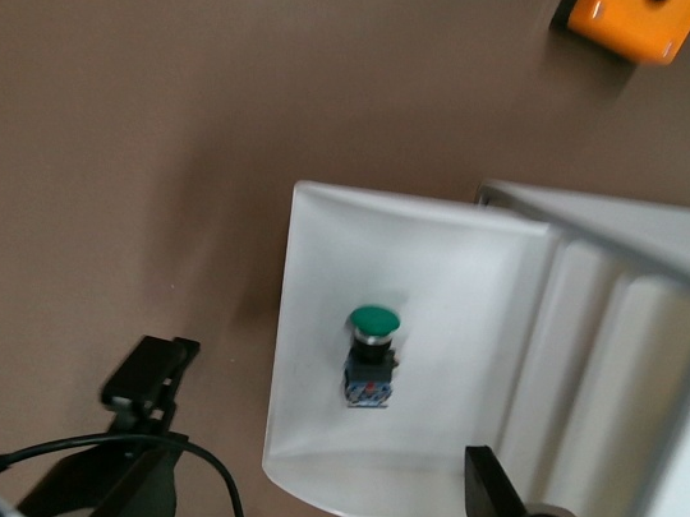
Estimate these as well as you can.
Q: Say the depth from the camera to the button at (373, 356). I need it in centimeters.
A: Roughly 40.1 centimeters from the viewpoint.
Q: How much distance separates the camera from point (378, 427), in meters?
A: It's roughly 0.462 meters from the lens.
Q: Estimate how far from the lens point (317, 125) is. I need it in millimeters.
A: 431 millimeters from the camera.
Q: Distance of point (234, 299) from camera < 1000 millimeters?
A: Yes
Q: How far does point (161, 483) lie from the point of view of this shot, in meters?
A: It's about 0.138 meters away.
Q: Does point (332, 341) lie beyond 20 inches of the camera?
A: No
